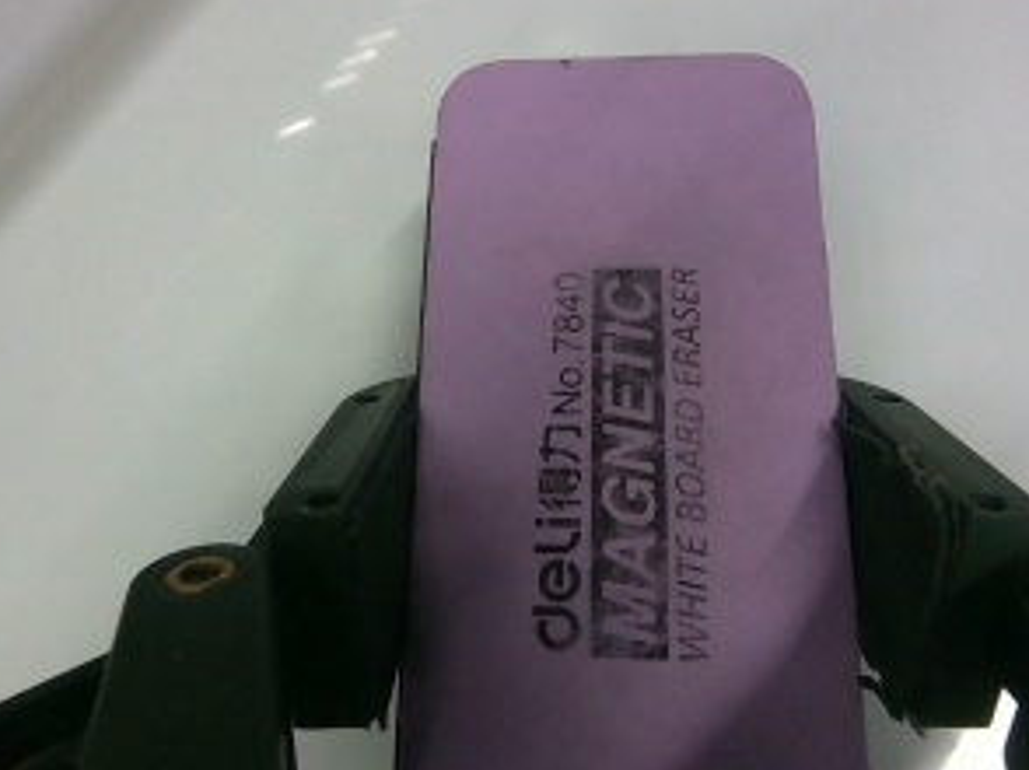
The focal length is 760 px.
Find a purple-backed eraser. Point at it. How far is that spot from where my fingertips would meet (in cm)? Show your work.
Where the fingertips would meet: pixel (610, 460), depth: about 11.4 cm
Purple-backed eraser: pixel (631, 694), depth: about 7.6 cm
Ahead = object depth - fingertip depth = 7.6 - 11.4 = -3.8 cm
Right of the fingertips: about -0.1 cm
Down from the fingertips: about 2.1 cm
Distance = sqrt(ahead^2 + right^2 + down^2) = sqrt((-3.8)^2 + (-0.1)^2 + 2.1^2) = 4.3 cm
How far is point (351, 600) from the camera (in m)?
0.069
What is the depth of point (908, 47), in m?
0.133
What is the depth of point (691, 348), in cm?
8.6
